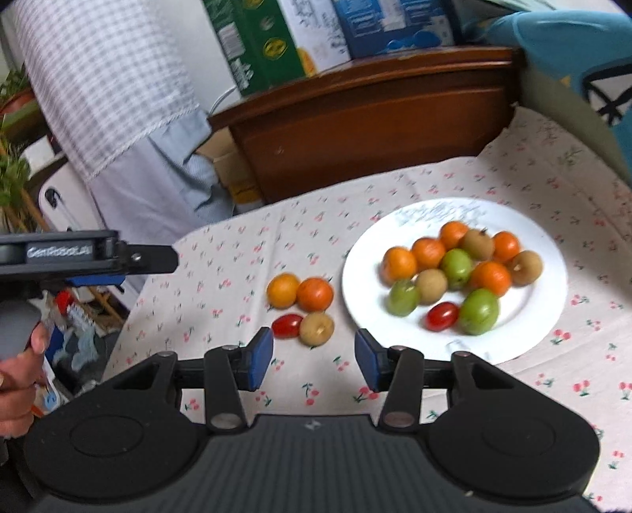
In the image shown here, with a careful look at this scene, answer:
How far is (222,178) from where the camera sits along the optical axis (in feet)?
2.14

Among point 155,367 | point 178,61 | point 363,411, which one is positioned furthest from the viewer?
point 178,61

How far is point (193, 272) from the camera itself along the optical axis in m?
0.39

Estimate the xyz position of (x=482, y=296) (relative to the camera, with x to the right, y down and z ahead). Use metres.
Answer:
(0.119, 0.022, 0.181)

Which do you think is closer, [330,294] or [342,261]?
[330,294]

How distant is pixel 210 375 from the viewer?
0.250 feet

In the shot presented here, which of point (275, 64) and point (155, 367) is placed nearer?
point (155, 367)

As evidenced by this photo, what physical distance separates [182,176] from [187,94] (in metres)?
0.23

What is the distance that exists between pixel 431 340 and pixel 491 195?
22.4 centimetres

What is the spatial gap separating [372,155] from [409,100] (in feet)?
0.35

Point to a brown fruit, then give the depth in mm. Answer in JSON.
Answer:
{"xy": [317, 328], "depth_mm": 228}

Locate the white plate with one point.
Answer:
(454, 347)

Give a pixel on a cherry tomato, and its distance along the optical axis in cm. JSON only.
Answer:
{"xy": [287, 324], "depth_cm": 25.0}

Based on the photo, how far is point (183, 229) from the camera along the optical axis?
660 millimetres

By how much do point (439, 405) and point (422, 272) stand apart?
0.347 feet

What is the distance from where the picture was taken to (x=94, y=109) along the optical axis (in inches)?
17.64

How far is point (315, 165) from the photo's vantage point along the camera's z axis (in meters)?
0.46

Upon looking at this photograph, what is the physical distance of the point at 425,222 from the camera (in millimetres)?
297

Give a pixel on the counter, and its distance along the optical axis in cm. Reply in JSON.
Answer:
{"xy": [221, 253], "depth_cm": 40.3}

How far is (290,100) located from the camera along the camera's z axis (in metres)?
0.37

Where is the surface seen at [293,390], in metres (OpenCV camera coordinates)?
(-0.015, 0.097, 0.214)
